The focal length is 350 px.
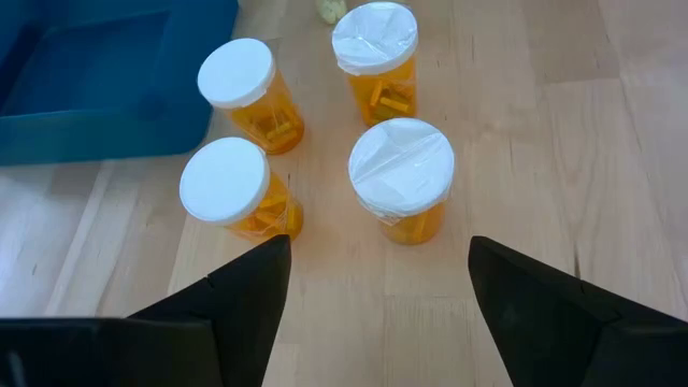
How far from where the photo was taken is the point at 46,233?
26.8cm

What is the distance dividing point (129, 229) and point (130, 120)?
0.271 ft

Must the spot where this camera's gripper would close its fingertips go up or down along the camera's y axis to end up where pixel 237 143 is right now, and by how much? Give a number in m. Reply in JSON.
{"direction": "up", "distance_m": 0.046}

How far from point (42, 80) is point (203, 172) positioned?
313 mm

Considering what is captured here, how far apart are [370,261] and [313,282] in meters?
0.036

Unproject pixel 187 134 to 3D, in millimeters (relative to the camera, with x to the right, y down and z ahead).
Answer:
(-116, -45, 253)

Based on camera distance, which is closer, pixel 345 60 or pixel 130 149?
pixel 345 60

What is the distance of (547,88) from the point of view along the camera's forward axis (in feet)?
0.740

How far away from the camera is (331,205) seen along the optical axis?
22.5 cm

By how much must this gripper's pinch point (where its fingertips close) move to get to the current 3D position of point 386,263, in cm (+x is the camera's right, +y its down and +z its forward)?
(1.3, 2.0, 9.2)

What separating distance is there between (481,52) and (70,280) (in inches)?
13.23

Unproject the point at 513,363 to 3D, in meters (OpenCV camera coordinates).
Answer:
(0.039, 0.039, 0.081)

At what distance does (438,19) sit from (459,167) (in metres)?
0.132

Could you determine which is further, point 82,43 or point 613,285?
point 82,43

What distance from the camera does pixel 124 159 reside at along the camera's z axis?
0.282 metres

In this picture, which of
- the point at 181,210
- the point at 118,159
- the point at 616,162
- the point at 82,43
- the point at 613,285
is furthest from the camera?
the point at 82,43

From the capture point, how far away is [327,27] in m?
0.294

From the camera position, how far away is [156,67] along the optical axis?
21.3cm

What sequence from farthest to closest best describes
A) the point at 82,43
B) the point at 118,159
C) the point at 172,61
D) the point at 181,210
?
the point at 82,43 → the point at 118,159 → the point at 181,210 → the point at 172,61

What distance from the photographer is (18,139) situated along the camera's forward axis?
0.249 meters

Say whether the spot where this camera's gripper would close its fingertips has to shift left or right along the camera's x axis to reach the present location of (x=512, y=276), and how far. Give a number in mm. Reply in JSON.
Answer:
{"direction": "right", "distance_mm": 28}

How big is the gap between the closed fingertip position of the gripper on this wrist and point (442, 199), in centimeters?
4.9

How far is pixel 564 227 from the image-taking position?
188 millimetres

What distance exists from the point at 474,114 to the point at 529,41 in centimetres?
7.3

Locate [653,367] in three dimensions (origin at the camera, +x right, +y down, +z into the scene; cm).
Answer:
(4.1, 2.3, 4.7)

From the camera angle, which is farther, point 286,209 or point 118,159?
point 118,159

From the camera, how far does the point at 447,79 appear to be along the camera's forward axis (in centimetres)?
24.6
